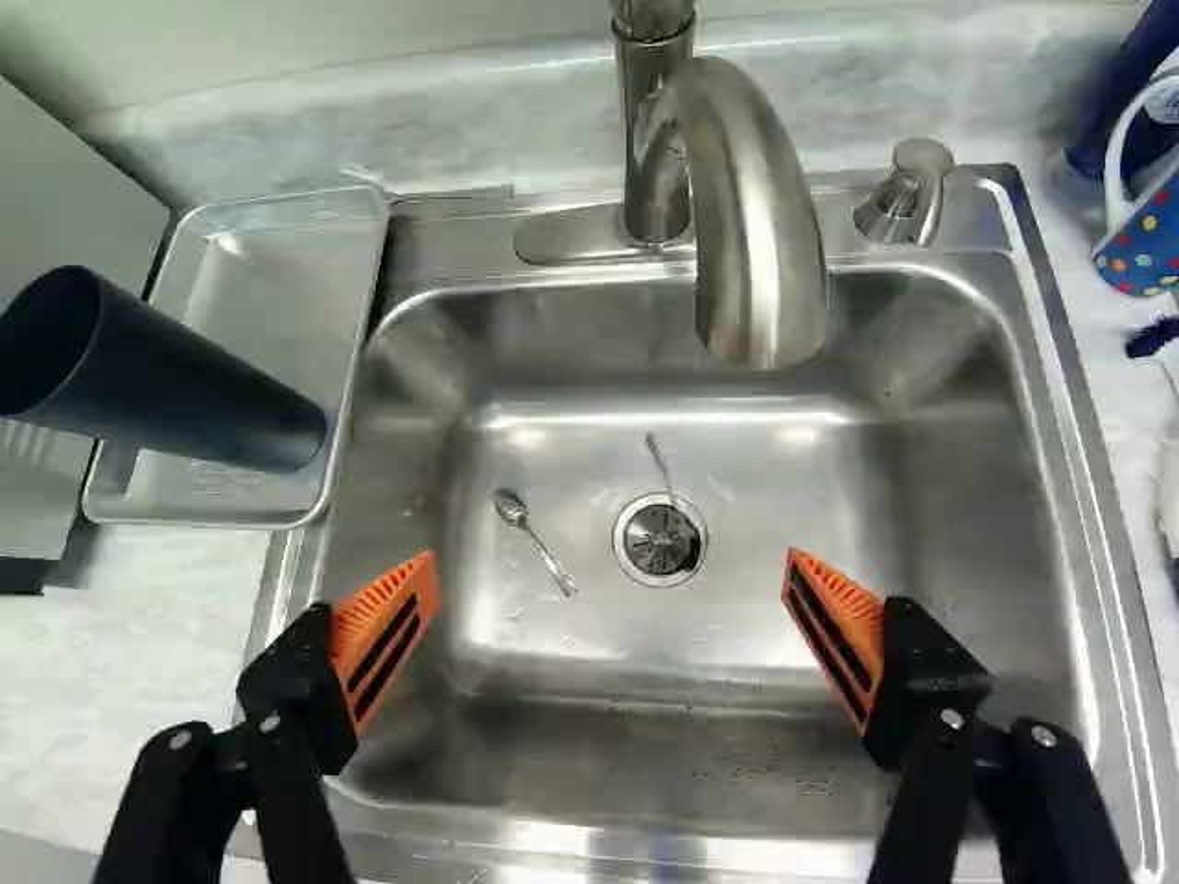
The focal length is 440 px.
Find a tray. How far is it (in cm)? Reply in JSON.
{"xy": [271, 277], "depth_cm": 43.9}
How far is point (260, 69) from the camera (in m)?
0.363
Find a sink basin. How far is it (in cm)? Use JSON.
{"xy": [968, 479], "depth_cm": 35.5}
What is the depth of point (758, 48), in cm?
32.7
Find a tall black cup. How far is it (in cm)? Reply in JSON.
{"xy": [96, 363], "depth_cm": 21.1}
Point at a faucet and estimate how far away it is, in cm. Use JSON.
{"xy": [710, 151], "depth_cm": 16.3}
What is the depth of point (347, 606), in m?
0.139
